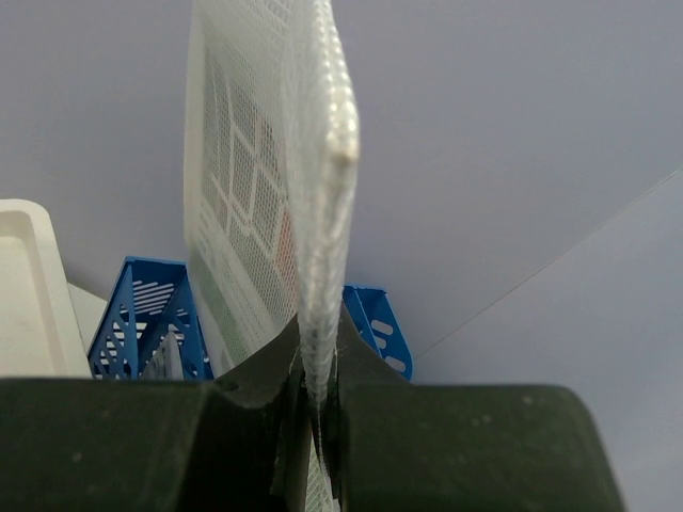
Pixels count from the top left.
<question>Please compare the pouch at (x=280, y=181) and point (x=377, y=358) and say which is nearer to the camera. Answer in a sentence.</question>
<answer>Between the pouch at (x=280, y=181) and point (x=377, y=358), the lens is nearest to point (x=377, y=358).</answer>
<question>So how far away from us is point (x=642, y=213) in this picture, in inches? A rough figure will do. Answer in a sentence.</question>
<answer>The distance between the lens and point (x=642, y=213) is 17in.</answer>
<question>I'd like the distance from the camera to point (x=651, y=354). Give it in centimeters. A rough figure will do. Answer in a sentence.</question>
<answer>Relative to the camera, point (x=651, y=354) sits at a depth of 36cm.</answer>
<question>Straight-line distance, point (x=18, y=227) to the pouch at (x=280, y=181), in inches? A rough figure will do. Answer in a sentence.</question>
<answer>The estimated distance from the pouch at (x=280, y=181) to point (x=18, y=227) is 14in.</answer>
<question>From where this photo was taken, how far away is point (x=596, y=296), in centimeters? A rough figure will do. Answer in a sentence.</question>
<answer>Point (x=596, y=296) lies at roughly 44cm from the camera.</answer>
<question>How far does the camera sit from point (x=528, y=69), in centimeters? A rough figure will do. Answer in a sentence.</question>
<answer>Point (x=528, y=69) has a depth from the camera of 40cm.</answer>
